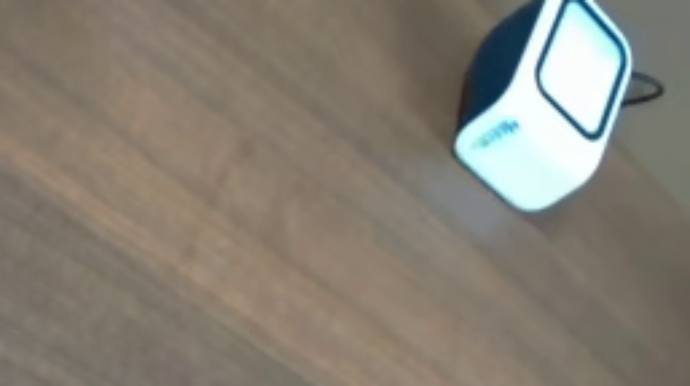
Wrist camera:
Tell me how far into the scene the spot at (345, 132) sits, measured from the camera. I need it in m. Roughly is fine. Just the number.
0.51
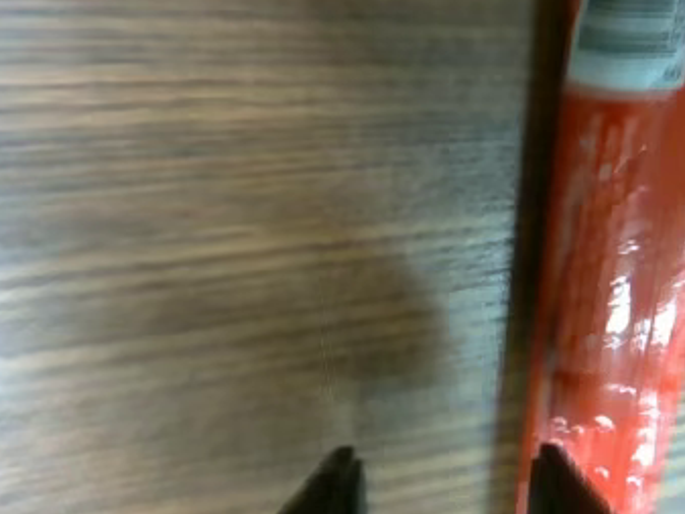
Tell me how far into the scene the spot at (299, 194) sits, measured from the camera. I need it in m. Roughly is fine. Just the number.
0.08
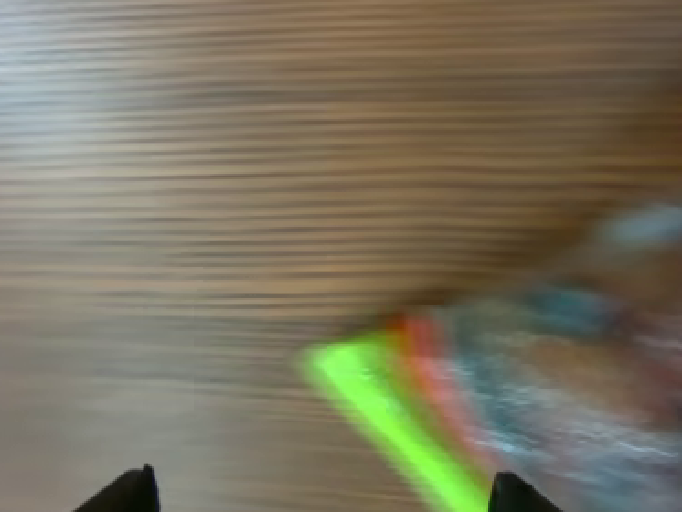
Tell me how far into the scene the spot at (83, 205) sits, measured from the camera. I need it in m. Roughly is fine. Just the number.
0.15
